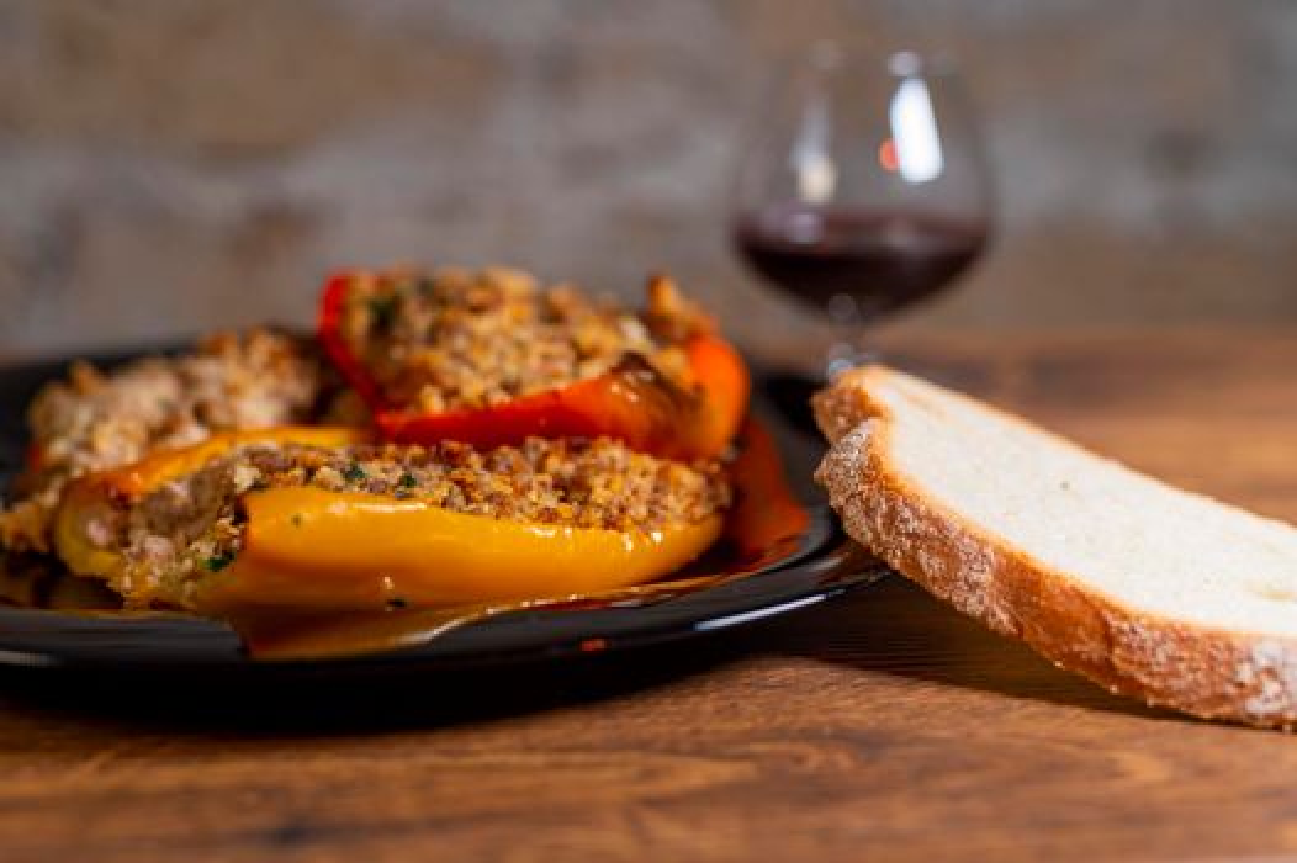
depth at the wine glass	34.5 inches
depth of the stuffed pepper at pixel column 385, row 521	23.7 inches
line length point column 1081, row 676 to point column 447, row 622	5.5 inches
range to point column 447, row 622	22.5 inches
d(point column 1081, row 597, the wine glass stem at pixel column 846, row 339)	13.2 inches
point column 75, row 141-the wine glass stem closer to camera	The wine glass stem
point column 1081, row 597 depth (from camera)	23.4 inches
